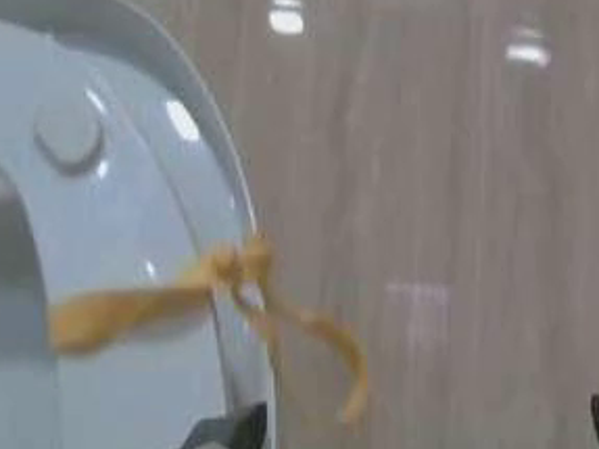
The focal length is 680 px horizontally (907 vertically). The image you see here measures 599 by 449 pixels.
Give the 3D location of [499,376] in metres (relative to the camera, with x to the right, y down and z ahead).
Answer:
(0.195, 0.111, 0.638)

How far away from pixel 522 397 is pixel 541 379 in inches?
0.91

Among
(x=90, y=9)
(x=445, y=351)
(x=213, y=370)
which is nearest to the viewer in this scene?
(x=213, y=370)

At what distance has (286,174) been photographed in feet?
2.29

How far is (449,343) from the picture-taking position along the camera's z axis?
65.0cm

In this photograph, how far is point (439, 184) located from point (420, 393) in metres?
0.16

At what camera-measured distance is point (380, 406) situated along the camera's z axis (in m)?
0.66

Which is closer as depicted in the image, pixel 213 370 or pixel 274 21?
pixel 213 370

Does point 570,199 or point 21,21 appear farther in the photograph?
point 570,199

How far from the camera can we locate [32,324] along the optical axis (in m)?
0.42

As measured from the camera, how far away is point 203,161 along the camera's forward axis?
39.8cm

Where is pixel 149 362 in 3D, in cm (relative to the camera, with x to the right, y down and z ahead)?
(-6.8, 4.8, 33.3)

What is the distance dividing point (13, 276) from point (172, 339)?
13.4 centimetres

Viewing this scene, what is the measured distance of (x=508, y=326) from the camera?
64.4 centimetres

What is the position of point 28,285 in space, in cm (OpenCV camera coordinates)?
(-15.3, 2.6, 41.9)

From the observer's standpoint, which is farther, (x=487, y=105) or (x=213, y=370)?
(x=487, y=105)

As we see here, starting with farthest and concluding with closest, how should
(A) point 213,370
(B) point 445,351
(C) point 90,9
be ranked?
(B) point 445,351 > (C) point 90,9 > (A) point 213,370

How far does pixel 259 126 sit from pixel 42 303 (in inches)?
12.92

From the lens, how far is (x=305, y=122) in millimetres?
702

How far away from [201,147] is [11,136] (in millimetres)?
96

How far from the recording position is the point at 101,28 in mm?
461

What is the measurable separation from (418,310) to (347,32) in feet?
0.75

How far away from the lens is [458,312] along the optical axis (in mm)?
653
